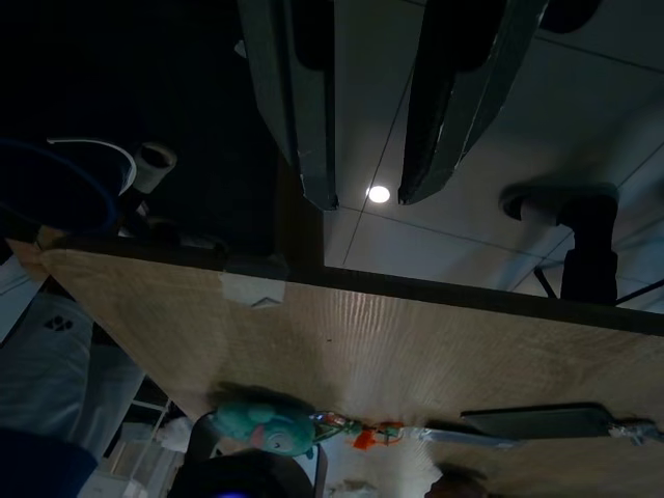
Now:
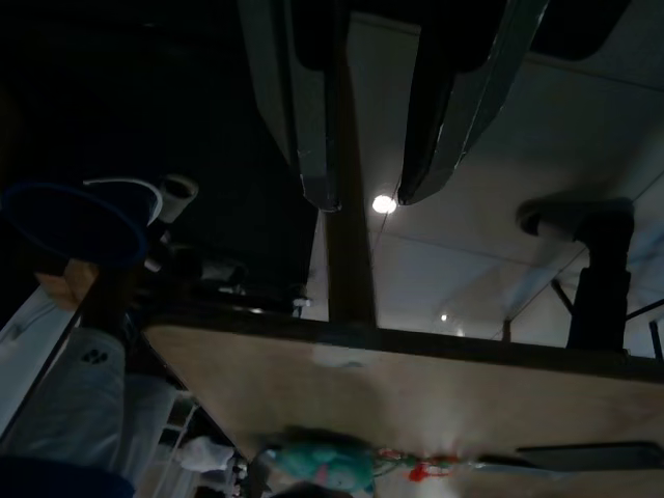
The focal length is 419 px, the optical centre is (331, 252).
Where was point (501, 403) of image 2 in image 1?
[437, 354]
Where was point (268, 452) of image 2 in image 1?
[208, 416]
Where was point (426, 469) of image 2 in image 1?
[373, 436]
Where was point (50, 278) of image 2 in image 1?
[21, 246]
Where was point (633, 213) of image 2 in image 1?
[617, 199]
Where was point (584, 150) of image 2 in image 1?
[570, 131]
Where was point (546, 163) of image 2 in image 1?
[531, 143]
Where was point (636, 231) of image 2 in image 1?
[620, 219]
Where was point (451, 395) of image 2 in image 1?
[383, 344]
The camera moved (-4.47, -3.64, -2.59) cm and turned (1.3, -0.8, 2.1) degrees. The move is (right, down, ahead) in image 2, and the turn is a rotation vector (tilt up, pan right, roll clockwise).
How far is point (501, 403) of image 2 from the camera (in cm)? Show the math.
Match in image 1: (437, 354)
Lens distortion: small
Corrected for the turn = (437, 354) rotated by (-1.3, 0.8, -2.1) degrees = (448, 360)
Shift in x = 448 - 501 = -53 px
Pixels from centre = 448 - 331 = 117 px
Depth = (focal length * move right - pixels from centre * move ahead) / shift = (419 * (-4.47) - 117 * (-2.59)) / (-53) = (-1872.93 - (-303.03)) / (-53) = -1569.9 / (-53) = 29.6 cm
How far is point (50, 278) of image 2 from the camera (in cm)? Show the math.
Match in image 1: (21, 246)
Lens distortion: small
Corrected for the turn = (21, 246) rotated by (-1.3, 0.8, -2.1) degrees = (30, 267)
Shift in x = 30 - 50 = -20 px
Pixels from centre = 30 - 331 = -301 px
Depth = (focal length * move right - pixels from centre * move ahead) / shift = (419 * (-4.47) - (-301) * (-2.59)) / (-20) = (-1872.93 - 779.59) / (-20) = -2652.52 / (-20) = 132.6 cm
